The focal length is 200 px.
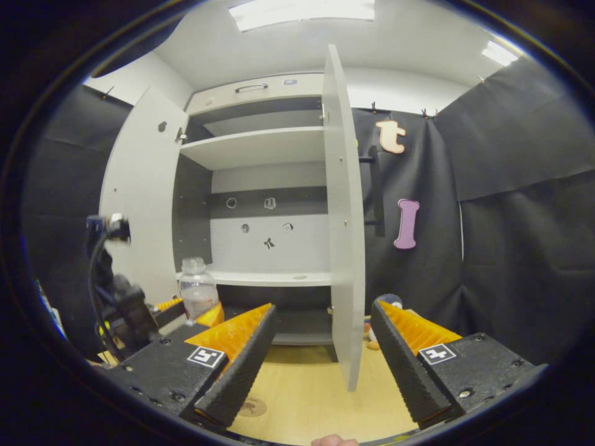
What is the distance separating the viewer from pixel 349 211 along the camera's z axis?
0.23 metres

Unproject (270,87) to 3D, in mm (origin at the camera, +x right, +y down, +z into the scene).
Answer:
(-104, -506, 505)

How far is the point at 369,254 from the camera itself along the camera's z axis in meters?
1.00

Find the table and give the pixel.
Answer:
(305, 396)

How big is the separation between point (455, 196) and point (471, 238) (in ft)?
0.97

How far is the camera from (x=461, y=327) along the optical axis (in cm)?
77.3

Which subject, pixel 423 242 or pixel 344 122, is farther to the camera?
pixel 423 242

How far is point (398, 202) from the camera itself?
38.07 inches

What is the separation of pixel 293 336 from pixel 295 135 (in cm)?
69.4

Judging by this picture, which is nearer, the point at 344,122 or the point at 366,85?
the point at 344,122

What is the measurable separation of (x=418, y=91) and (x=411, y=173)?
891 millimetres

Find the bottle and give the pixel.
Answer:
(198, 290)

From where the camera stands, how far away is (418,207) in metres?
0.94

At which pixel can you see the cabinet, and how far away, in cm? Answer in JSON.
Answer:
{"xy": [255, 149], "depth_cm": 61.3}

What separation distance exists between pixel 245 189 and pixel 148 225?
1.474 ft

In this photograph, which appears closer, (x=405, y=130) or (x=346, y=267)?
(x=346, y=267)

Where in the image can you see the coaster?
(252, 407)

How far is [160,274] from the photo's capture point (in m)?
0.45

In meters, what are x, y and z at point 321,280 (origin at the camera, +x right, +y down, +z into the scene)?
(0.061, 0.168, 0.490)

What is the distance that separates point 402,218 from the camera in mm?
961

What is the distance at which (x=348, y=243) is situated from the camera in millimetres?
251
